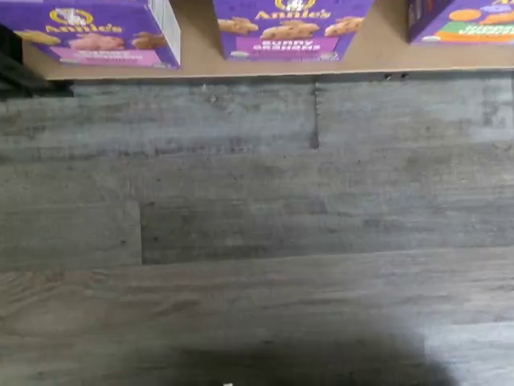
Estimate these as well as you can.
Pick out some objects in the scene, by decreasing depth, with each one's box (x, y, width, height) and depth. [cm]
1. brown cardboard shelf: [24, 0, 490, 80], 58.1 cm
2. purple snack box: [408, 0, 106, 44], 50.2 cm
3. purple snack box: [214, 0, 160, 61], 47.2 cm
4. purple snack box: [0, 0, 181, 68], 44.3 cm

